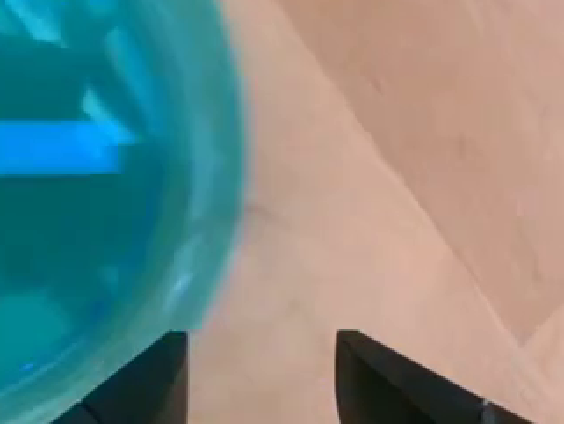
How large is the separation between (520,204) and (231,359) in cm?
11.1

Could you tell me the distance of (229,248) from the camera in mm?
157

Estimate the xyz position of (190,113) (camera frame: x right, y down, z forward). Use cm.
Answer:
(-2.4, -2.5, 14.5)

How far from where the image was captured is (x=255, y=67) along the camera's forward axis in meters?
0.15

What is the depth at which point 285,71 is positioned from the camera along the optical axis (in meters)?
0.15

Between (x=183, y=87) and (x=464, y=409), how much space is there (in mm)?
101

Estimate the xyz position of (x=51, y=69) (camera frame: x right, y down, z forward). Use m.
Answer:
(-0.053, -0.033, 0.128)

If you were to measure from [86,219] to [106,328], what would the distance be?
30mm

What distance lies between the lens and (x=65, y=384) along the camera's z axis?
0.14 m

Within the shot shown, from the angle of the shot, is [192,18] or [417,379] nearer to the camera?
[417,379]

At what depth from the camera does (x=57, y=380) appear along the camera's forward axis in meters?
0.14

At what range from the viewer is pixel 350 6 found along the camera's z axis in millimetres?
160

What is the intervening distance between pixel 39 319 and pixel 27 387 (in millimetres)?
20

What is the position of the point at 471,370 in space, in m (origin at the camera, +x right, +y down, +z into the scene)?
(0.067, 0.057, 0.210)

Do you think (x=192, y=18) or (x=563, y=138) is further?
(x=563, y=138)

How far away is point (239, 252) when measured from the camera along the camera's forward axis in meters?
0.16

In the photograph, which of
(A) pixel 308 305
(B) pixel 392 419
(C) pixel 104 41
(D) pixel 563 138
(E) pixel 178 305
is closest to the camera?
(B) pixel 392 419

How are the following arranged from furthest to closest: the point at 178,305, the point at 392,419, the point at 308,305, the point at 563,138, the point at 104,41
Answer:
the point at 563,138
the point at 308,305
the point at 178,305
the point at 104,41
the point at 392,419

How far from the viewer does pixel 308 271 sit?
17.1 cm

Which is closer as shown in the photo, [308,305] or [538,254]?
[308,305]

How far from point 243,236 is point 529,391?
0.14m

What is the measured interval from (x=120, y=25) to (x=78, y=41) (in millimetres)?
11

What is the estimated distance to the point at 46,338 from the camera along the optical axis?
137mm
